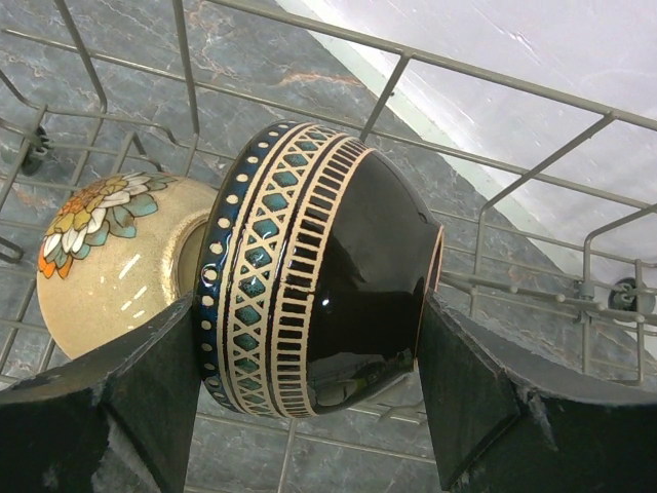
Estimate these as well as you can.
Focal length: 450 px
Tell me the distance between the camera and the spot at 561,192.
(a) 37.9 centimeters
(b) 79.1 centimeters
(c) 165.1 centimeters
a
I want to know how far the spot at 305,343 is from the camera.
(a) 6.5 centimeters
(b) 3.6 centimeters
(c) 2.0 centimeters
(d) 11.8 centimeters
d
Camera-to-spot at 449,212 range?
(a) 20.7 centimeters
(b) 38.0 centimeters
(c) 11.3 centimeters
b
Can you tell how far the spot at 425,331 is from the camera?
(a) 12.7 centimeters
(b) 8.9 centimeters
a
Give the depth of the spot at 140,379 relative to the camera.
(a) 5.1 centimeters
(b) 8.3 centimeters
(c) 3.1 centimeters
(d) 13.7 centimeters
b
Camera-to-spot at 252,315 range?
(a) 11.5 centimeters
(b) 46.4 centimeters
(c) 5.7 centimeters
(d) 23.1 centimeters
a
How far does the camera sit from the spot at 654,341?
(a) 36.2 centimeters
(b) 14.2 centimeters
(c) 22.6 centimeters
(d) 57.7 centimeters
a
